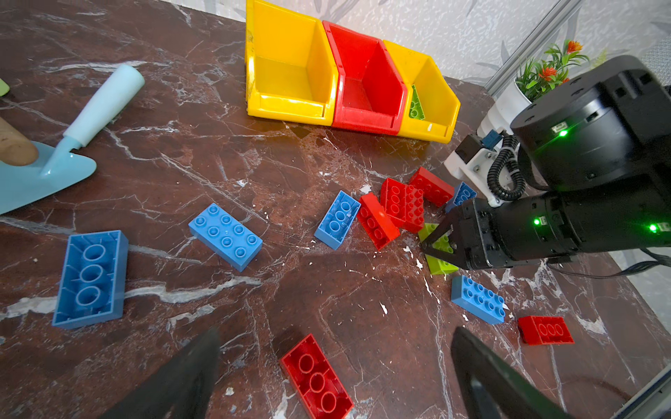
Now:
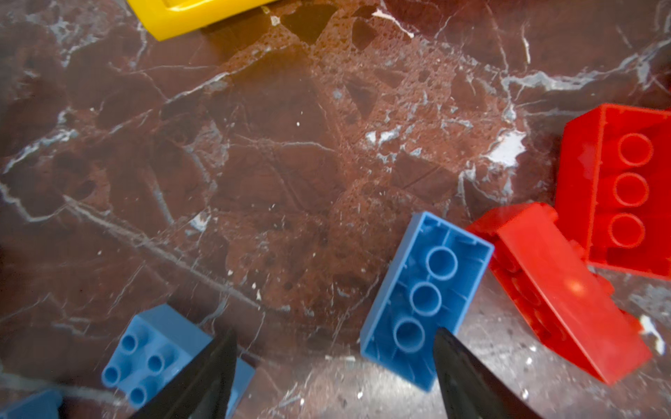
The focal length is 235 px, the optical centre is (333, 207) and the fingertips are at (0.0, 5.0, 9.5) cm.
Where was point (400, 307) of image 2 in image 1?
[332, 217]
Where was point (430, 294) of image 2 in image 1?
[341, 215]
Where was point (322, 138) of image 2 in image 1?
[302, 168]
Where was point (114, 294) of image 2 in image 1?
[182, 203]
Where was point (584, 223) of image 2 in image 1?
[384, 204]
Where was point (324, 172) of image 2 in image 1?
[302, 179]
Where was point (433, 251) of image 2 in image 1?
[343, 202]
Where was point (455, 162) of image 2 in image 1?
[350, 188]
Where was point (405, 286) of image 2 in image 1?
[334, 211]
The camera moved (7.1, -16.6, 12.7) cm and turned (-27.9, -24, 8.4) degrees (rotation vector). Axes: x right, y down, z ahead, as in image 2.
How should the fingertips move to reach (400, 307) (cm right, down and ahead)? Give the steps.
Same point in image 1: (332, 217)
Lens distortion: small
Corrected for the turn = (332, 217) rotated by (27.9, 24, -8.4) degrees = (436, 80)
Parallax in y = 80 − 307 = -227 px
Pixels from centre = 80 − 207 = -127 px
Depth = (focal length × move down − pixels from centre × move ahead) ÷ parallax = (235 × (-16.6) − (-127) × 12.7) ÷ (-227) = (-3901 − (-1612.9)) ÷ (-227) = -2288.1 ÷ (-227) = 10.1 cm
Right of the camera ≈ 2.9 cm
Down from the camera ≈ 4.0 cm
Offset = (right, down, depth) − fingertips = (2.9, 4.0, 10.1) − (0.0, 5.0, 9.5) = (2.9, -1.0, 0.6) cm
If I closed now, would that point be between the fingertips? maybe
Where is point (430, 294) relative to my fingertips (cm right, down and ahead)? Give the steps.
Same point in image 1: (341, 215)
Lens distortion: small
Corrected for the turn = (341, 215) rotated by (27.9, 24, -8.4) degrees = (448, 74)
Parallax in y = 74 − 294 = -220 px
Pixels from centre = 74 − 207 = -133 px
Depth = (focal length × move down − pixels from centre × move ahead) ÷ parallax = (235 × (-16.6) − (-133) × 12.7) ÷ (-220) = (-3901 − (-1689.1)) ÷ (-220) = -2211.9 ÷ (-220) = 10.1 cm
Right of the camera ≈ 4.1 cm
Down from the camera ≈ 3.4 cm
Offset = (right, down, depth) − fingertips = (4.1, 3.4, 10.1) − (0.0, 5.0, 9.5) = (4.1, -1.6, 0.6) cm
If I closed now, would that point be between the fingertips? maybe
